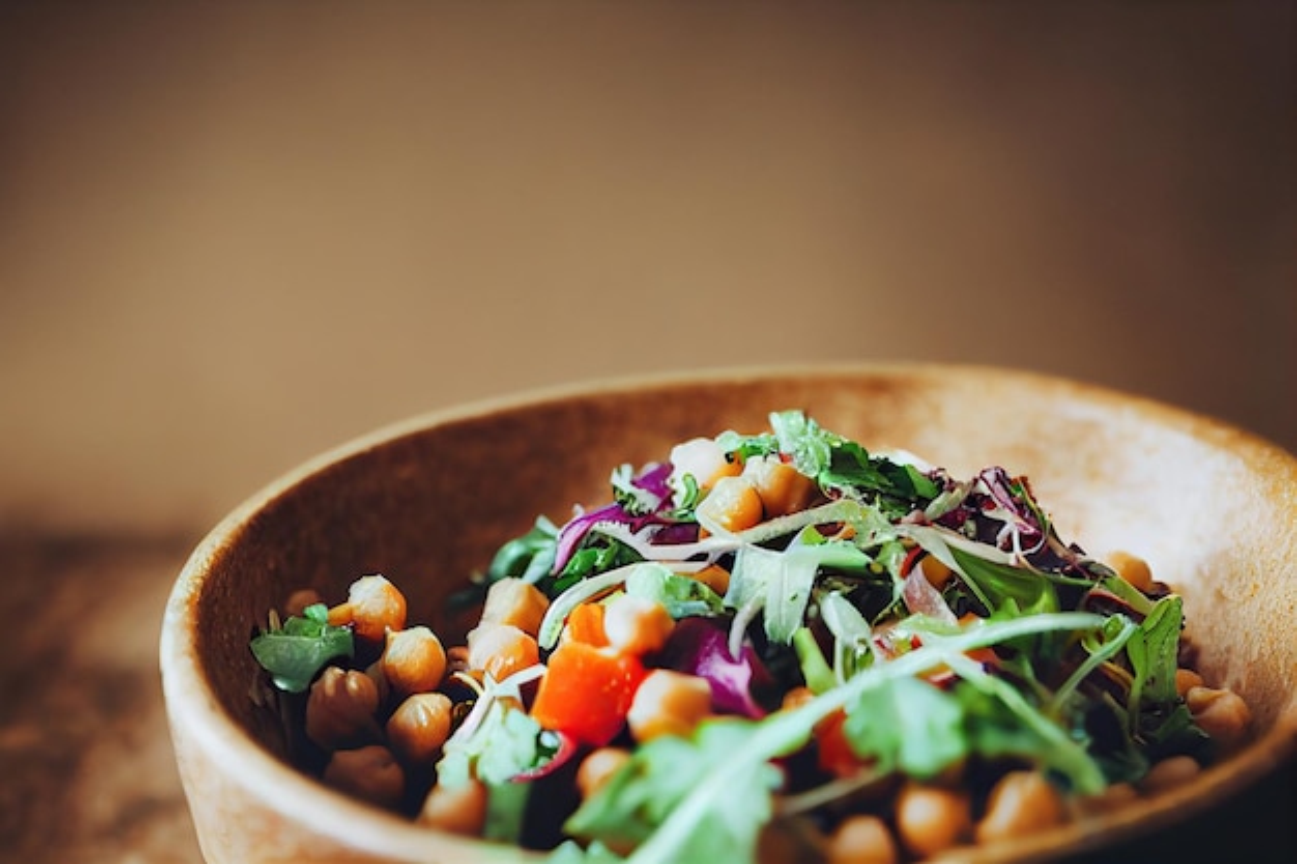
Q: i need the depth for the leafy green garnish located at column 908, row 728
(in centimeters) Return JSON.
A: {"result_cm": 27.1}
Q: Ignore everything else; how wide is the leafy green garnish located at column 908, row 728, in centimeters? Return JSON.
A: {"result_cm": 1.8}
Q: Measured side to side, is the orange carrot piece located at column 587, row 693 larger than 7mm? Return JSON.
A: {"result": true}
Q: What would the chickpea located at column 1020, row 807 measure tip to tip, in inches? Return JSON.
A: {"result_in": 0.5}
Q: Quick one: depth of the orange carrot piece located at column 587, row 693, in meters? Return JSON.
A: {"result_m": 0.302}
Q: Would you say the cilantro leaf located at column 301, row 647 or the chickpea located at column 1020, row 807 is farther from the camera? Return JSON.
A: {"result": "cilantro leaf"}
